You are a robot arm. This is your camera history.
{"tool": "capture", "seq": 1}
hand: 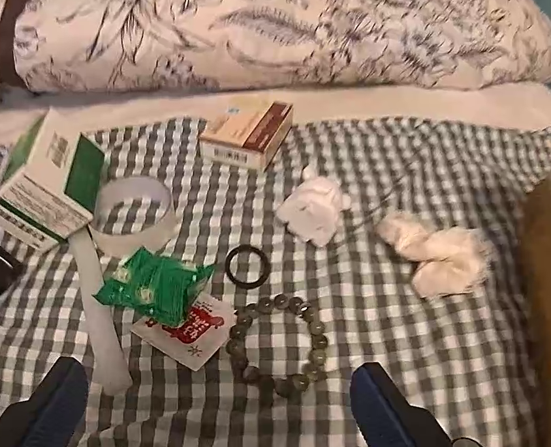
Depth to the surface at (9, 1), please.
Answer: about 39.3 cm
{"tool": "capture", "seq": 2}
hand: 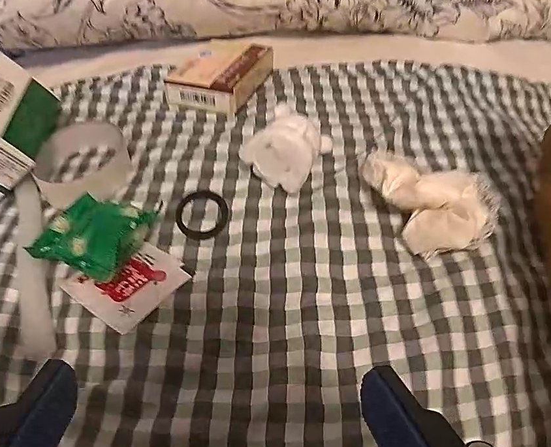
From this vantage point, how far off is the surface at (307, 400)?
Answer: about 18.6 cm
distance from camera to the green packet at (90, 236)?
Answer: about 22.8 cm
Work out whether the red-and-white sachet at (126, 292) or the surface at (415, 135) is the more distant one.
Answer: the surface at (415, 135)
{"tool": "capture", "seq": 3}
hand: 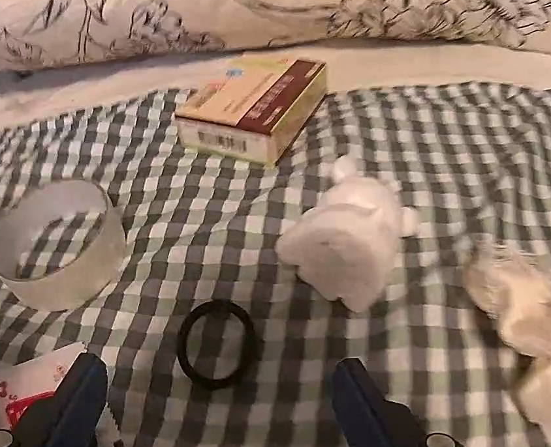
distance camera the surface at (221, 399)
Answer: about 15.3 cm
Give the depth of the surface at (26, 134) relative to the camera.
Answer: about 31.8 cm
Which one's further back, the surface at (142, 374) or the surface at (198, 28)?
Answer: the surface at (198, 28)
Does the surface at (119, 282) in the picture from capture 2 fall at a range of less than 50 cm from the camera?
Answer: yep
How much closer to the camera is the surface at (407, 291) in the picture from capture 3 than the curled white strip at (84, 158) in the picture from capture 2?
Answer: 13.9 cm
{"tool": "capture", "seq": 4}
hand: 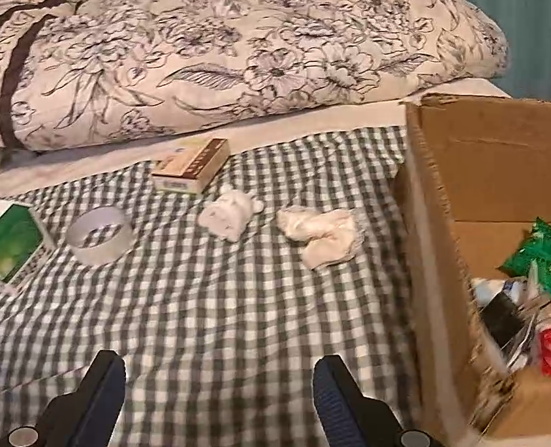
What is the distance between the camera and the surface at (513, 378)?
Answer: about 13.4 cm
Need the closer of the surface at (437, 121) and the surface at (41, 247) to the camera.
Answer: the surface at (437, 121)
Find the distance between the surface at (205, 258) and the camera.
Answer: about 42.3 cm
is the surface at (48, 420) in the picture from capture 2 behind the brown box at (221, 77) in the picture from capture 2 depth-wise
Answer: nope
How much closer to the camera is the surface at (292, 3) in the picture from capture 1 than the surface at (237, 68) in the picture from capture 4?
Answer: 12.6 cm
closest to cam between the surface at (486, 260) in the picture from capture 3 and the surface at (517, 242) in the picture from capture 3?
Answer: the surface at (486, 260) in the picture from capture 3
